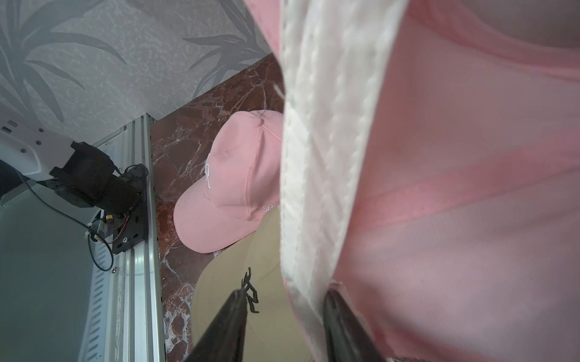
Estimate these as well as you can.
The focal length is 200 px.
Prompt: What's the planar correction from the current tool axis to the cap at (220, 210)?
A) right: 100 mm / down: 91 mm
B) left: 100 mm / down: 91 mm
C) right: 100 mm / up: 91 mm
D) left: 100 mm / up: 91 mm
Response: B

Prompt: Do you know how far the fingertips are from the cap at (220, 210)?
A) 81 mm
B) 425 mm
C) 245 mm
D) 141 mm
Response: C

